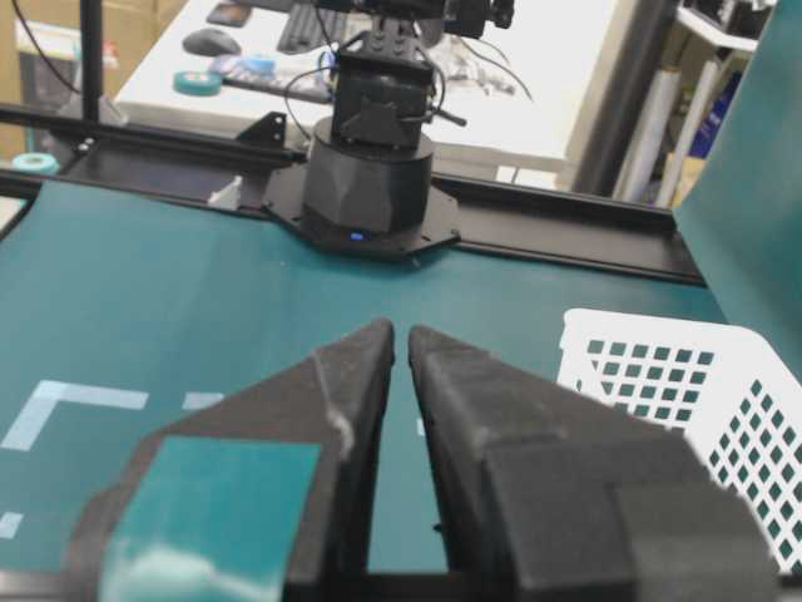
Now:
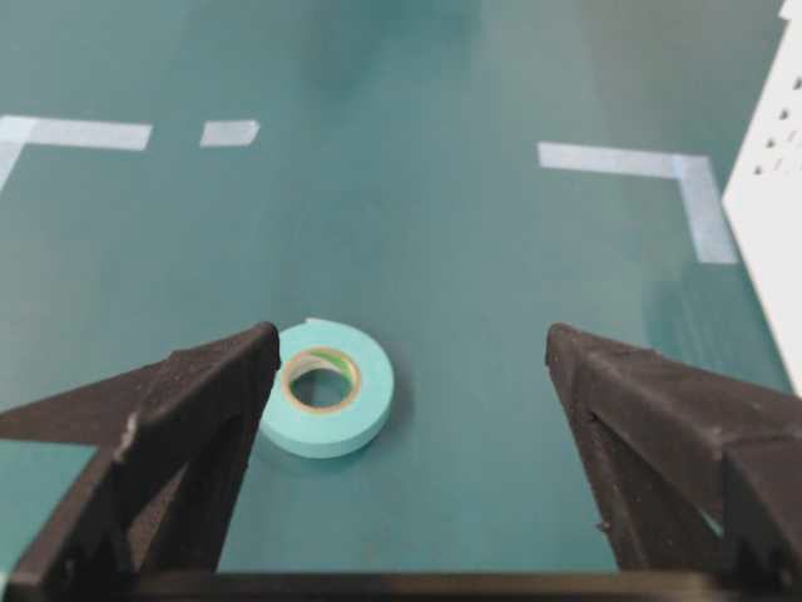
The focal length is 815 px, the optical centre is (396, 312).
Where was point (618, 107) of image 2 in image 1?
hidden
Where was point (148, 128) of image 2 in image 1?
[146, 394]
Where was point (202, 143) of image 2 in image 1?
[183, 406]
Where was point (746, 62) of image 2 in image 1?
hidden
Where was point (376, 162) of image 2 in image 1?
hidden
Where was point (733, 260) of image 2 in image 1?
hidden
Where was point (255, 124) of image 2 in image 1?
[221, 396]
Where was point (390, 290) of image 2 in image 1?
hidden
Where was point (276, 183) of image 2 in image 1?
hidden
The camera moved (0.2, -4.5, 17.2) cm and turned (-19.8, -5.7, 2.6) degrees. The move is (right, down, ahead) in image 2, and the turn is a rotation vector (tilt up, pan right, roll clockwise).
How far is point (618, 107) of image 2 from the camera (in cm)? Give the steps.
In image 1: hidden, so can't triangulate
Depth ≈ 43.4 cm
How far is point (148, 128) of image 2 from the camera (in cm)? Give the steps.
In image 1: (146, 394)
Lens distortion: small
Corrected for the turn = (146, 394) rotated by (19.8, 5.7, -2.6) degrees = (226, 119)
Parallax in x = 226 - 148 = 78 px
Pixels from centre = 226 - 396 = -170 px
Depth = (focal length · move right - pixels from centre · move ahead) / parallax = (815 · 0.2 - (-170) · 17.2) / 78 = (163 - (-2924)) / 78 = 3087 / 78 = 39.6 cm
